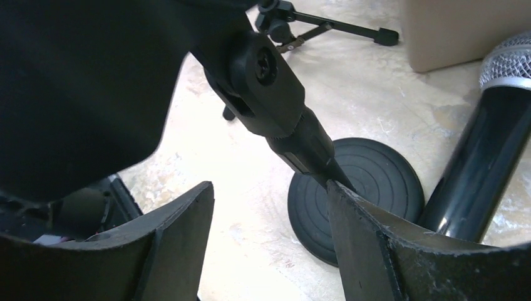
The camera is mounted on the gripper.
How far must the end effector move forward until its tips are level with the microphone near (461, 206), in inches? 0.3 in or so.
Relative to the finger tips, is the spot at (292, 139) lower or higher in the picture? The spot at (292, 139) is higher in the picture.
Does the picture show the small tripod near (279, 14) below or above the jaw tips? The small tripod near (279, 14) appears above the jaw tips in the picture.
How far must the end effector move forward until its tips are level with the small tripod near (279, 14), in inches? 7.9 in or so.
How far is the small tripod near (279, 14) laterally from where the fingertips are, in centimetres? Best guess: 1.1 cm right.
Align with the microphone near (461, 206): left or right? Should be right.
